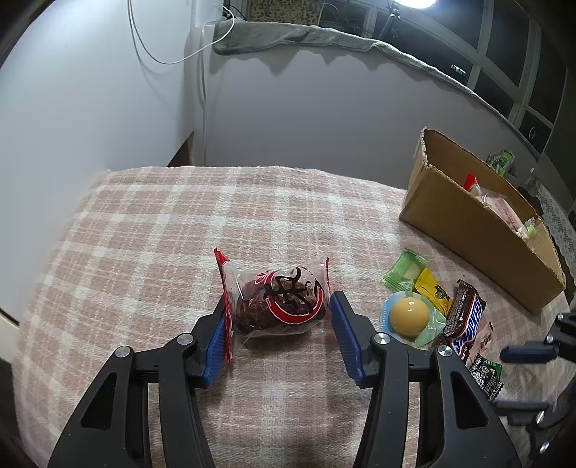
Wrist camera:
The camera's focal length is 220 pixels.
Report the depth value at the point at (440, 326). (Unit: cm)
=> 11.8 centimeters
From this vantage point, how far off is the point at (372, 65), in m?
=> 0.414 meters
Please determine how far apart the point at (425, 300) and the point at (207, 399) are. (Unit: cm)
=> 15.2 centimeters
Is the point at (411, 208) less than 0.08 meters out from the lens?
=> no
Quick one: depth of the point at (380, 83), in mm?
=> 450 millimeters
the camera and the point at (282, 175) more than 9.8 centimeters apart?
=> yes
